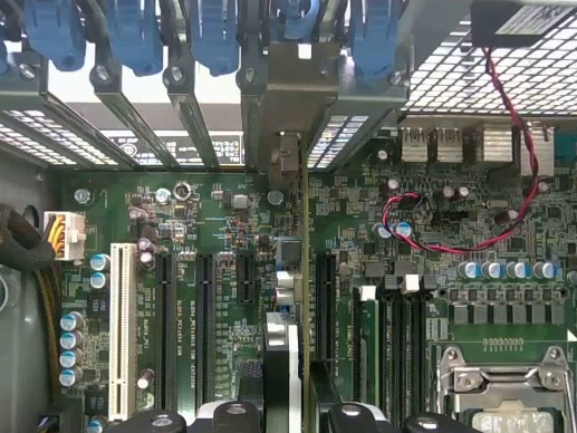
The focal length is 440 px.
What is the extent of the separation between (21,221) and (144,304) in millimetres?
70

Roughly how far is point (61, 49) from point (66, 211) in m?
0.13

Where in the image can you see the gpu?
[288, 336]

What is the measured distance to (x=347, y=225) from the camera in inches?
9.17

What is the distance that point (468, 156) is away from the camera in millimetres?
227

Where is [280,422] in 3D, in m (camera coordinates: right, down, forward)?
(-0.003, 0.067, 0.138)

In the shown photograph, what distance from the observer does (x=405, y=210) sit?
9.22 inches

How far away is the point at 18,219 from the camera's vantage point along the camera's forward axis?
0.18 metres

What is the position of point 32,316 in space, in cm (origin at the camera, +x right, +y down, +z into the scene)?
(-12.4, 4.8, 20.3)

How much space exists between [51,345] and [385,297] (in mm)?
169

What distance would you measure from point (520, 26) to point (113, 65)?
0.10 m

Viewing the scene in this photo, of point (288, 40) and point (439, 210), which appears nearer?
point (288, 40)

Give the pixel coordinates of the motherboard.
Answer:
[212,247]

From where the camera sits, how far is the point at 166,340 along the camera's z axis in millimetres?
218

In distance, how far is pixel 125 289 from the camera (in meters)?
0.21

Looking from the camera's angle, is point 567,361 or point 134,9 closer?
point 134,9

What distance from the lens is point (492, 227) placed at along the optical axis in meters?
0.24

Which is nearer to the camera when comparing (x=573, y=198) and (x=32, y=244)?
(x=32, y=244)

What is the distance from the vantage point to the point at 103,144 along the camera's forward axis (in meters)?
0.18
